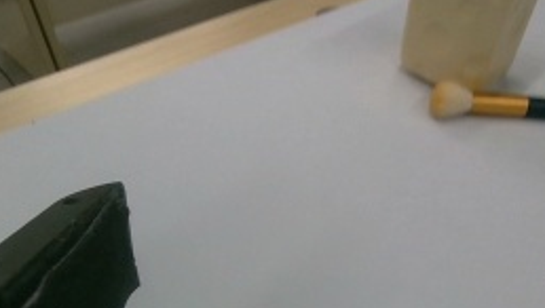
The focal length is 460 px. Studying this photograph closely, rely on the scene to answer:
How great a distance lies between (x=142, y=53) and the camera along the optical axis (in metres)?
0.478

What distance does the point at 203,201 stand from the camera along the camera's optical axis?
11.72 inches

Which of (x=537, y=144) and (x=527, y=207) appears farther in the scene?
(x=537, y=144)

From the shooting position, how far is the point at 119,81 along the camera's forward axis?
0.440m

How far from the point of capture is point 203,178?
1.032ft

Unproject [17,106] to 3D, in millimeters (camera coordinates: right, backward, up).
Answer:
(-224, -417, 42)

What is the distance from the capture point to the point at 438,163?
1.057 ft

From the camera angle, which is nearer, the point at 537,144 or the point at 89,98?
the point at 537,144

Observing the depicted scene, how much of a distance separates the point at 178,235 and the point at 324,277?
0.091m

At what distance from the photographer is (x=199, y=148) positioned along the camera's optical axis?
0.337m

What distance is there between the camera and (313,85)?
15.75 inches

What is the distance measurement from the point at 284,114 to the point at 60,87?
0.219 metres

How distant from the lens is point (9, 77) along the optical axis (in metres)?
1.402

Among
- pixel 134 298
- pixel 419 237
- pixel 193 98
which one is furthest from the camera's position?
pixel 193 98

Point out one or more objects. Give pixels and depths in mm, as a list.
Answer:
- cream square cup (472, 5): 332 mm

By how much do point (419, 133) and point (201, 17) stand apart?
1501 millimetres

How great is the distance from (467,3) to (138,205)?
27.4cm

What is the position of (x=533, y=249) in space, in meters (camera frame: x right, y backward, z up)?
(0.157, -0.264, -0.058)
